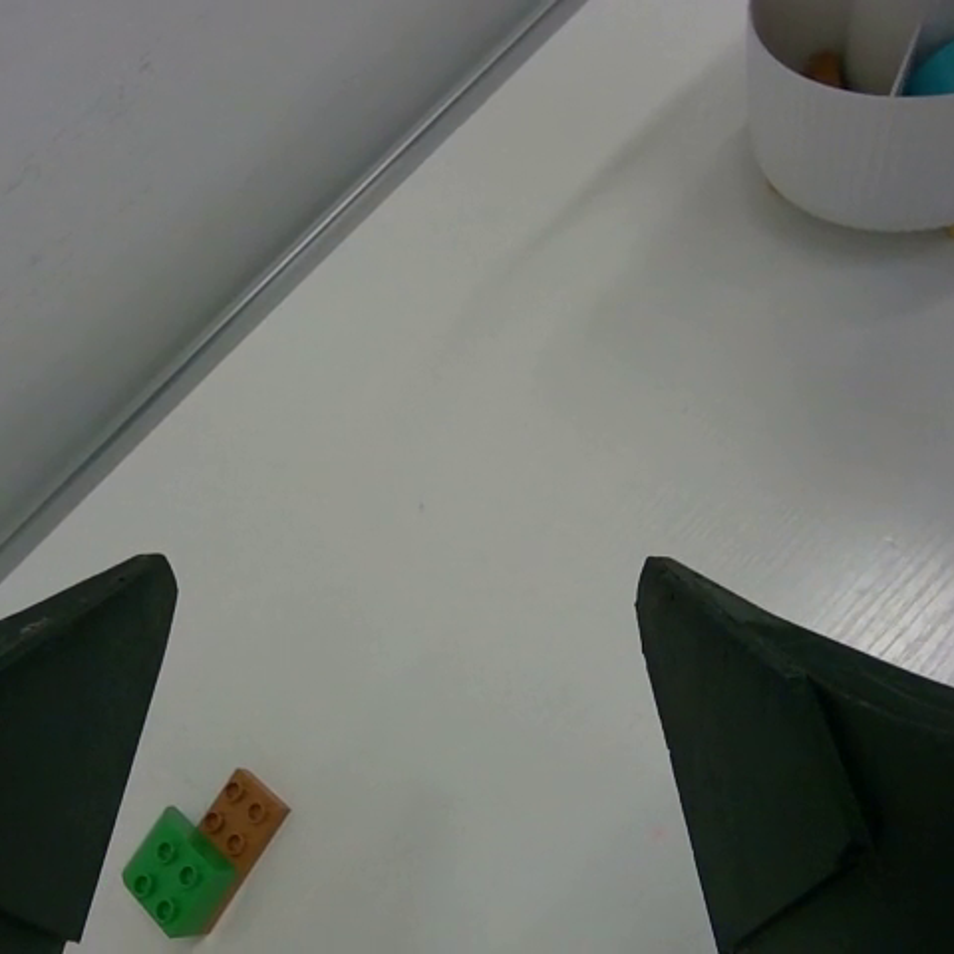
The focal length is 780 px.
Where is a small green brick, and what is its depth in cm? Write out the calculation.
Location: (179, 875)
Endpoints: (143, 843), (214, 913)
Span in pixels = sqrt((214 - 143)**2 + (913 - 843)**2) = 100 px
Real span ~ 4.3 cm
Depth = focal length * real span / span in pixels = 780 * 4.3 / 100 = 33.5 cm
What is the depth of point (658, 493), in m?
0.36
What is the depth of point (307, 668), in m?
0.38
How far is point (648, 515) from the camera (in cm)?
35.6
